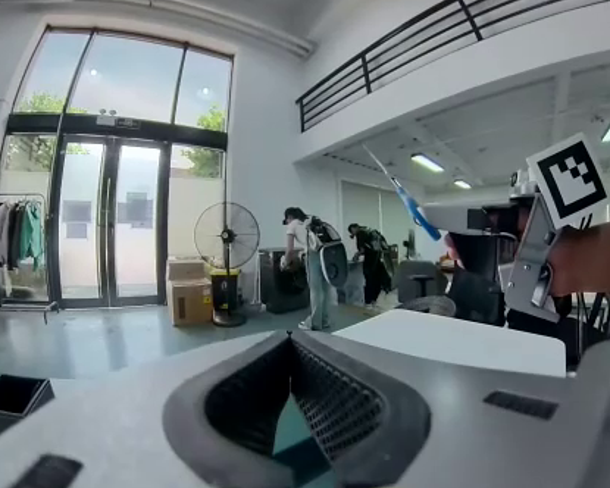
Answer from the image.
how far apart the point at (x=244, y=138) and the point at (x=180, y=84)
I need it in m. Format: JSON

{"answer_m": 1.55}

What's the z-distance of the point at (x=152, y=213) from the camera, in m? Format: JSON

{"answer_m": 2.88}

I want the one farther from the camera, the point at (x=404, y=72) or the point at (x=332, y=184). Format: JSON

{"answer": "point at (x=332, y=184)"}

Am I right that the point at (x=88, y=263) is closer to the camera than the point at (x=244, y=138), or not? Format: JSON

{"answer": true}

